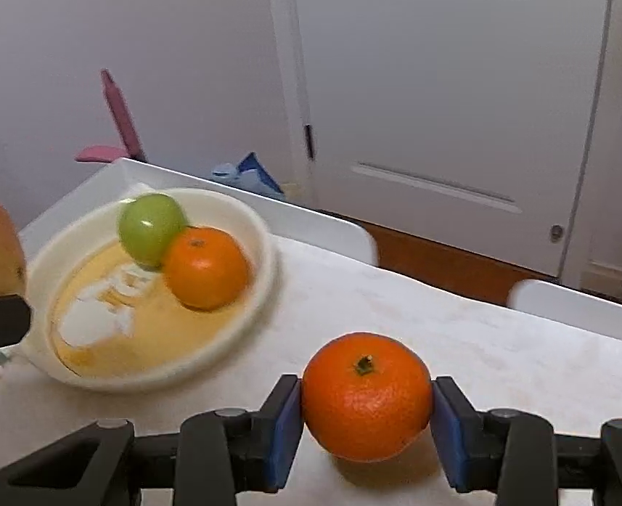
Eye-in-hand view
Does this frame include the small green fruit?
Yes
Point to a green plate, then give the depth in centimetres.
I don't see any green plate in this image.
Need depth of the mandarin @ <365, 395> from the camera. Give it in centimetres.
It's 12.4 centimeters away.
